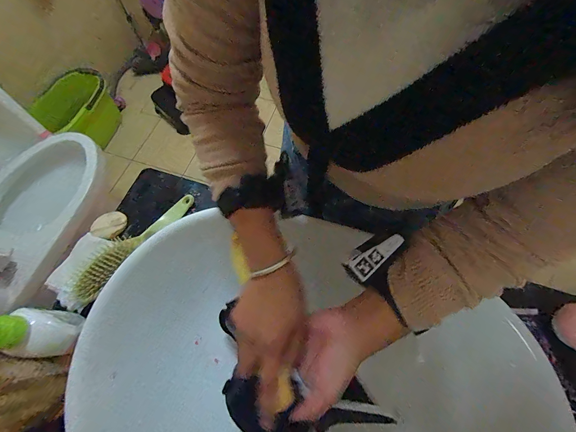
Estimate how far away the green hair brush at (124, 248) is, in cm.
45.1
